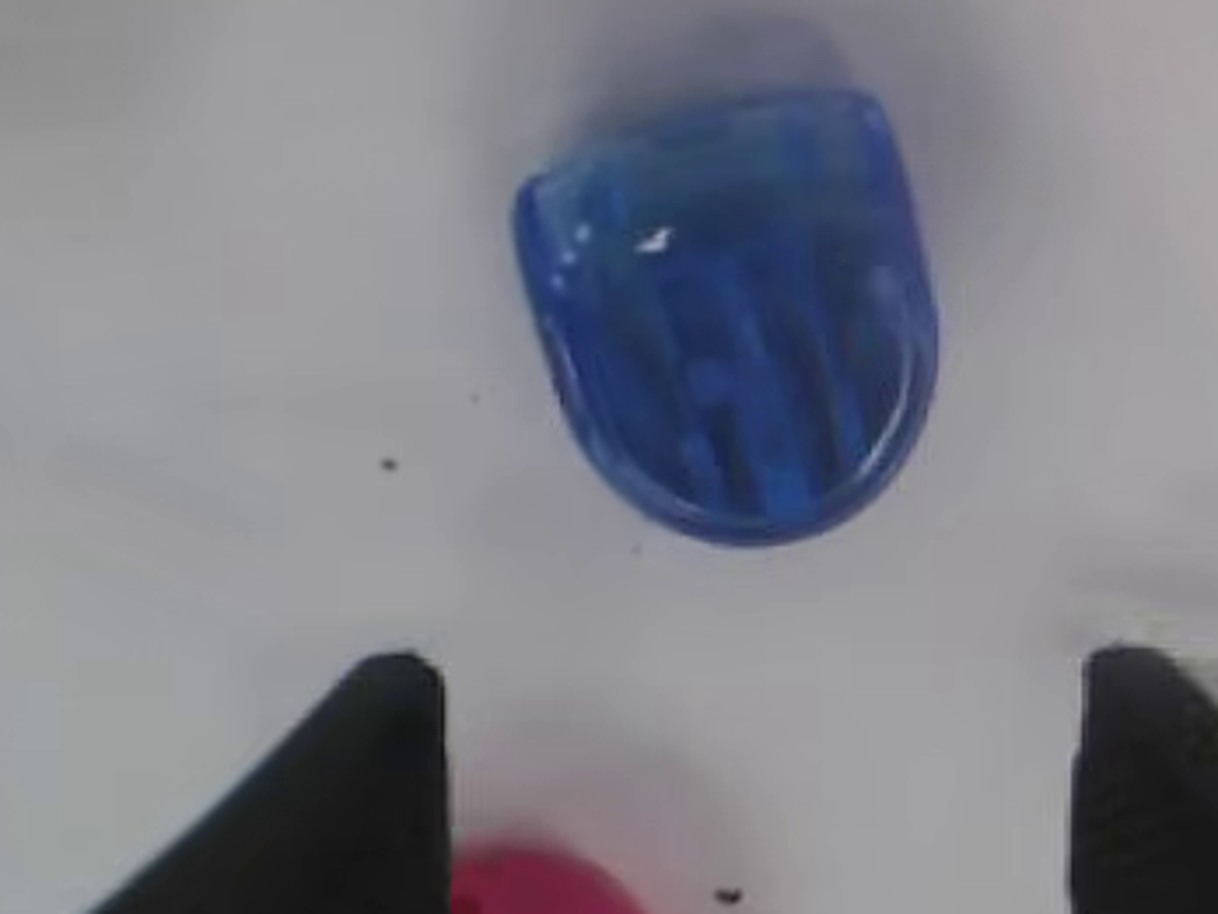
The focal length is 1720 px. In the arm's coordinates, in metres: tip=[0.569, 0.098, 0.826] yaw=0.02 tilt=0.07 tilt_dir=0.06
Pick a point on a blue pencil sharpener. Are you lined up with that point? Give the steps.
Blue pencil sharpener: at (726, 281)
Spot straight below the gripper: (727, 498)
Gap right in the image ≈ 0.000 m
Gap up in the image ≈ 0.021 m
Image right, in the arm's axes = (cos(yaw), sin(yaw)) = (cos(0.02), sin(0.02)) = (1.000, 0.020)
Image up, in the arm's axes = (-sin(yaw), cos(yaw)) = (-0.020, 1.000)
Move = gap right · image right + gap up · image up = 0.000 · (1.000, 0.020) + 0.021 · (-0.020, 1.000) = (0.000, 0.021) m
New position = tip + move = (0.569, 0.098) + (0.000, 0.021) = (0.569, 0.119) m
Distance to move = √(0.000² + 0.021²) = 0.021 m
Lined up (within 0.02 m)? 0.021 ≥ 0.02, so no
